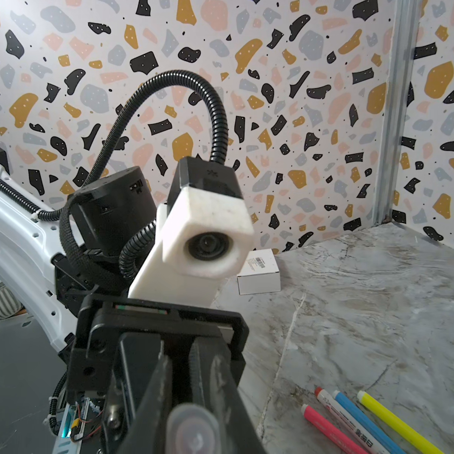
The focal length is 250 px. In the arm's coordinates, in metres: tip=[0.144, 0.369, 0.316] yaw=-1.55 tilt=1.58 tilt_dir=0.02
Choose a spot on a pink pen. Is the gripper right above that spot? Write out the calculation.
Pink pen: at (313, 417)
Where the gripper would land: below the image
Gap right in the image ≈ 0.110 m
Gap up in the image ≈ 0.137 m
Image right, in the arm's axes = (cos(yaw), sin(yaw)) = (cos(-1.55), sin(-1.55)) = (0.021, -1.000)
Image up, in the arm's axes = (-sin(yaw), cos(yaw)) = (1.000, 0.021)
Move = gap right · image right + gap up · image up = 0.110 · (0.021, -1.000) + 0.137 · (1.000, 0.021) = (0.139, -0.107) m
Goal = tip + move = (0.144, 0.369) + (0.139, -0.107) = (0.283, 0.262) m
Distance to move = √(0.139² + (-0.107)²) = 0.175 m
Lined up (within 0.02 m)? 0.175 ≥ 0.02, so no
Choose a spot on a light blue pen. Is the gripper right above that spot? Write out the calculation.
Light blue pen: at (344, 401)
Where the gripper would land: below the image
Gap right in the image ≈ 0.155 m
Gap up in the image ≈ 0.151 m
Image right, in the arm's axes = (cos(yaw), sin(yaw)) = (cos(-1.55), sin(-1.55)) = (0.021, -1.000)
Image up, in the arm's axes = (-sin(yaw), cos(yaw)) = (1.000, 0.021)
Move = gap right · image right + gap up · image up = 0.155 · (0.021, -1.000) + 0.151 · (1.000, 0.021) = (0.154, -0.152) m
Goal = tip + move = (0.144, 0.369) + (0.154, -0.152) = (0.298, 0.217) m
Distance to move = √(0.154² + (-0.152)²) = 0.216 m
Lined up (within 0.02 m)? 0.216 ≥ 0.02, so no
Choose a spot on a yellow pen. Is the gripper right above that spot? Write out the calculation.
Yellow pen: at (371, 404)
Where the gripper would land: below the image
Gap right in the image ≈ 0.188 m
Gap up in the image ≈ 0.144 m
Image right, in the arm's axes = (cos(yaw), sin(yaw)) = (cos(-1.55), sin(-1.55)) = (0.021, -1.000)
Image up, in the arm's axes = (-sin(yaw), cos(yaw)) = (1.000, 0.021)
Move = gap right · image right + gap up · image up = 0.188 · (0.021, -1.000) + 0.144 · (1.000, 0.021) = (0.148, -0.185) m
Goal = tip + move = (0.144, 0.369) + (0.148, -0.185) = (0.292, 0.184) m
Distance to move = √(0.148² + (-0.185)²) = 0.237 m
Lined up (within 0.02 m)? 0.237 ≥ 0.02, so no
